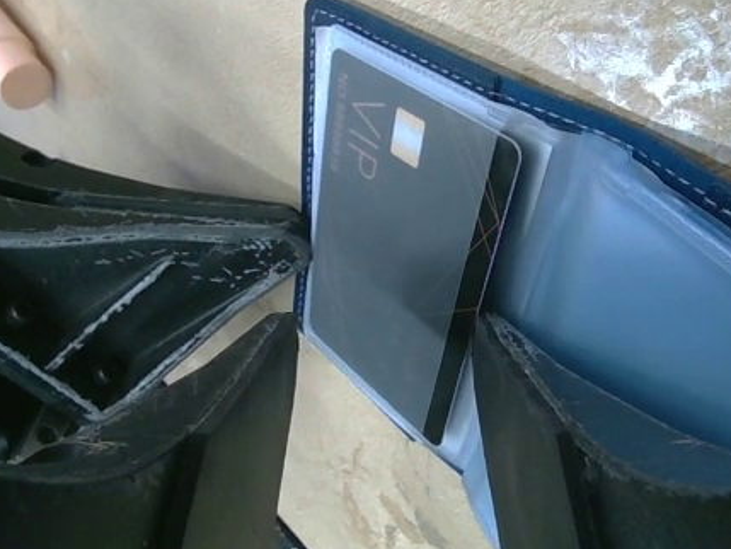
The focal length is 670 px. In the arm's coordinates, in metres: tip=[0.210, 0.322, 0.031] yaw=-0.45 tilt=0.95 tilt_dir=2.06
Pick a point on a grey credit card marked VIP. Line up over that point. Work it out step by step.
Grey credit card marked VIP: at (418, 178)
Spot straight below the gripper: (418, 312)
Gap right in the image ≈ 0.002 m
Gap up in the image ≈ 0.033 m
Image right, in the arm's axes = (cos(yaw), sin(yaw)) = (cos(-0.45), sin(-0.45)) = (0.900, -0.435)
Image up, in the arm's axes = (-sin(yaw), cos(yaw)) = (0.435, 0.900)
Move = gap right × image right + gap up × image up = 0.002 × (0.900, -0.435) + 0.033 × (0.435, 0.900) = (0.016, 0.029) m
New position = tip + move = (0.210, 0.322) + (0.016, 0.029) = (0.226, 0.351) m
Distance to move = √(0.016² + 0.029²) = 0.033 m
Already lined up (within 0.02 m)? 0.033 ≥ 0.02, so no
